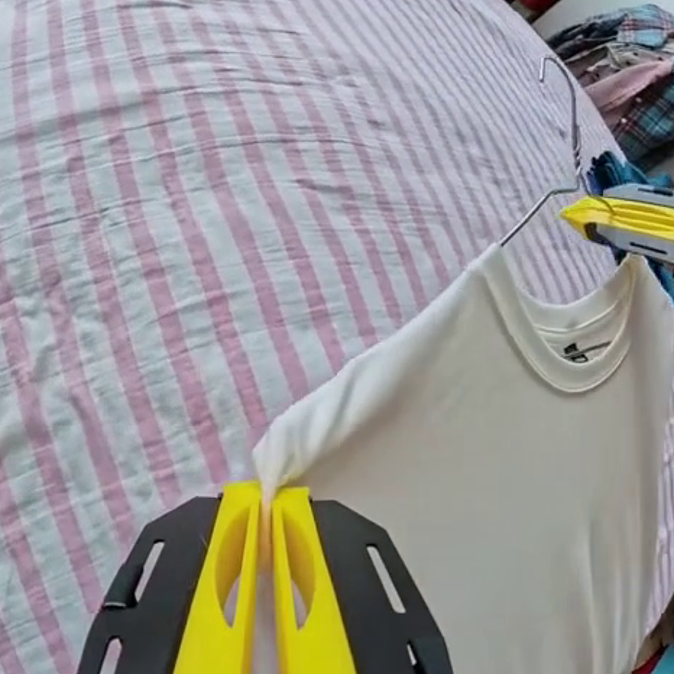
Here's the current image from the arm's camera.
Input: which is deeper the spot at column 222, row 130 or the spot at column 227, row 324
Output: the spot at column 222, row 130
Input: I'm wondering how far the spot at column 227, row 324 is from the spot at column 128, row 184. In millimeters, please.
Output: roughly 183 mm
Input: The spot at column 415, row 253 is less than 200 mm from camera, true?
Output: no
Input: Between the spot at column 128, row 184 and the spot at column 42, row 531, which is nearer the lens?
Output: Looks like the spot at column 42, row 531.
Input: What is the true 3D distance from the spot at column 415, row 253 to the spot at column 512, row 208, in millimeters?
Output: I get 282 mm.
